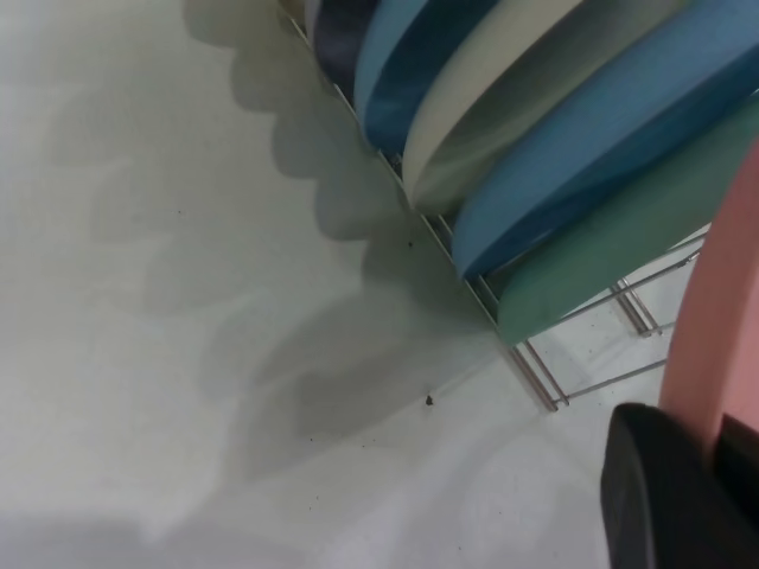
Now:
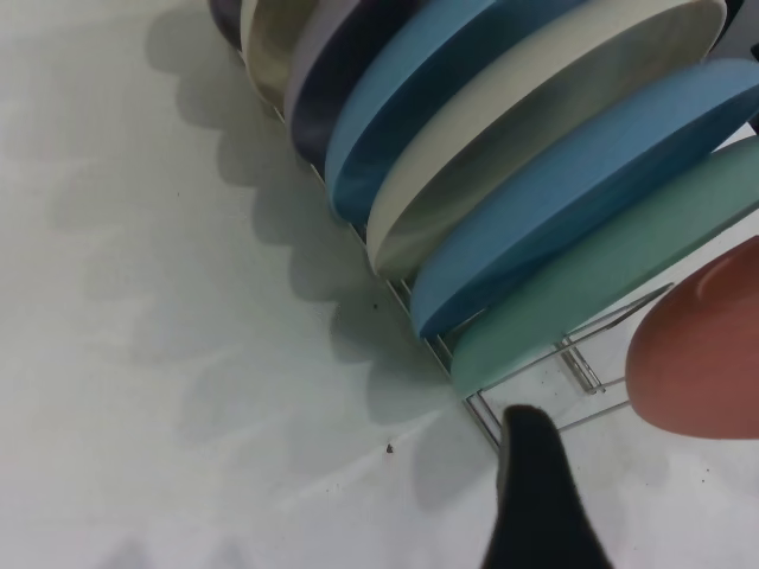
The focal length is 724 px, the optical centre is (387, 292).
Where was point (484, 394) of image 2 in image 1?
[531, 340]
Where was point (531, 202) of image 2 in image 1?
[604, 113]
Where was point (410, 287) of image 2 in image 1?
[450, 222]
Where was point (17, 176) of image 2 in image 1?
[8, 102]
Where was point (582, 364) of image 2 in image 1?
[639, 307]
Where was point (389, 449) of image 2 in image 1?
[429, 401]
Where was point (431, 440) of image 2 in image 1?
[474, 391]
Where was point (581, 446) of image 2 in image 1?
[637, 395]
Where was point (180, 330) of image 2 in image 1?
[196, 273]
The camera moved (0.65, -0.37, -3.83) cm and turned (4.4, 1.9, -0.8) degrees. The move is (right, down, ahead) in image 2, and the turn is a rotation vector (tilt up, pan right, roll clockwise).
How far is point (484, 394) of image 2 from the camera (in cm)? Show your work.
In image 1: (531, 340)
Lens distortion: small
With the camera's turn undone = (531, 340) rotated by (-4.4, -1.9, 0.8) degrees = (506, 398)
Parallax in x = 506 - 484 = 22 px
Pixels from centre = 506 - 387 = 119 px
Depth = (focal length × move right - pixels from centre × move ahead) / parallax = (724 × 0.65 - 119 × (-3.83)) / 22 = (470.6 - (-455.77)) / 22 = 926.37 / 22 = 42.1 cm
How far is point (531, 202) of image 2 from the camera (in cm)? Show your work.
In image 1: (604, 113)
Lens distortion: small
With the camera's turn undone = (604, 113) rotated by (-4.4, -1.9, 0.8) degrees = (577, 175)
Parallax in x = 577 - 531 = 46 px
Pixels from centre = 577 - 387 = 190 px
Depth = (focal length × move right - pixels from centre × move ahead) / parallax = (724 × 0.65 - 190 × (-3.83)) / 46 = (470.6 - (-727.7)) / 46 = 1198.3 / 46 = 26.1 cm
